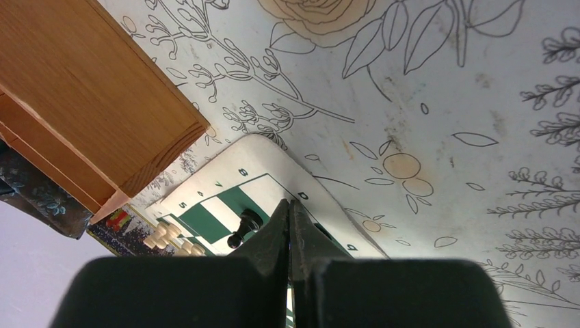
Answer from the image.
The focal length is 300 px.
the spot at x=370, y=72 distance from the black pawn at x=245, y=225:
0.132 m
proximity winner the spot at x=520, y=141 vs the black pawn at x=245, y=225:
the spot at x=520, y=141
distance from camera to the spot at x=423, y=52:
0.068 m
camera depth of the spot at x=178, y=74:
0.128 m
